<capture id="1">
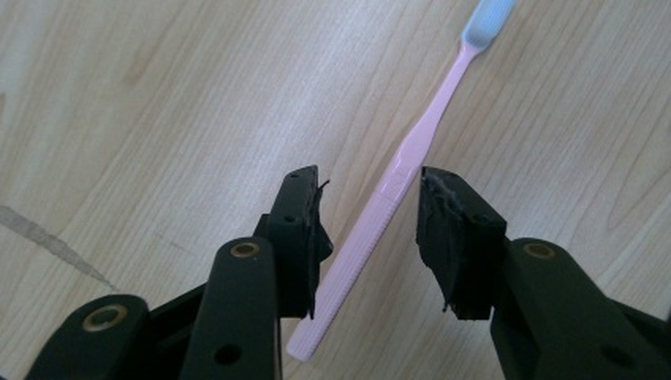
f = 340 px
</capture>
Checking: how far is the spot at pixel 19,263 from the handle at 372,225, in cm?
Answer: roughly 17.2 cm
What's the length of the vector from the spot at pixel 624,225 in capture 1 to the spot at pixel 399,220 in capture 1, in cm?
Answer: roughly 9.7 cm
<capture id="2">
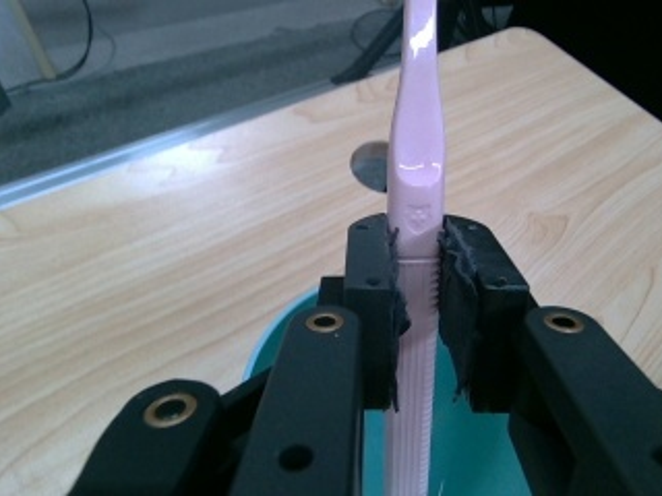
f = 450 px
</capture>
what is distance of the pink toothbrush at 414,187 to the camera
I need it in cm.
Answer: roughly 9.9 cm
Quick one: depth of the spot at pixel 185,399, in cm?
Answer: roughly 6.3 cm
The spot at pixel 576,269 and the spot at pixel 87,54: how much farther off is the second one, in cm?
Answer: roughly 106.0 cm
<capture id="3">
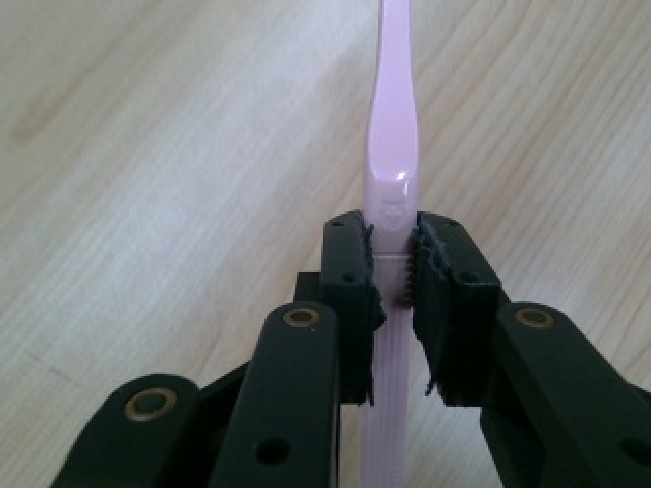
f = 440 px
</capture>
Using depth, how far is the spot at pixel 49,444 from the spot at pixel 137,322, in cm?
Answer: roughly 4.9 cm
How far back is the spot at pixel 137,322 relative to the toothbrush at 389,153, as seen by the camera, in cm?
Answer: roughly 5.2 cm
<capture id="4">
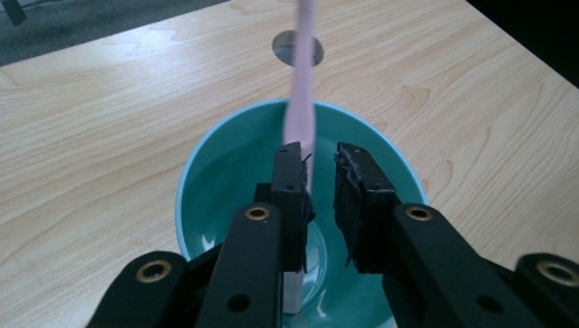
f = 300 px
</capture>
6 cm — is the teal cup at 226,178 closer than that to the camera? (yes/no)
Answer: no
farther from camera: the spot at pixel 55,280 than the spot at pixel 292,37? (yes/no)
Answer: no
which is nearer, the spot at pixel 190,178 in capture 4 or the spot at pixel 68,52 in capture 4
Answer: the spot at pixel 190,178 in capture 4
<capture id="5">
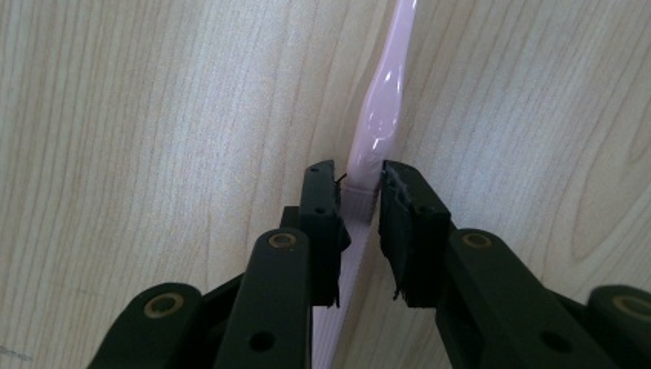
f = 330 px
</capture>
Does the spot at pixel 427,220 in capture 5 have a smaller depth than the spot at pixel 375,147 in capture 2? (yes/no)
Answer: yes
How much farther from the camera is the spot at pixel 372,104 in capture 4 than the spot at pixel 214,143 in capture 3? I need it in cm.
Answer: 11.1 cm
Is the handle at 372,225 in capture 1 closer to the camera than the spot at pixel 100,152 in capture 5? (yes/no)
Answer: no
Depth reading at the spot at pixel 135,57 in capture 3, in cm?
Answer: roughly 15.1 cm
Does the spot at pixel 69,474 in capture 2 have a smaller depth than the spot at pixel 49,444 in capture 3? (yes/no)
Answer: no
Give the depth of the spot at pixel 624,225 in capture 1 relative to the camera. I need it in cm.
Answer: roughly 14.8 cm
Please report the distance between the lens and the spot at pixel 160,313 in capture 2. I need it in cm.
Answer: roughly 24.0 cm
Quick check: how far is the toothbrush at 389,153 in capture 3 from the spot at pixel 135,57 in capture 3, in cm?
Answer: roughly 10.2 cm
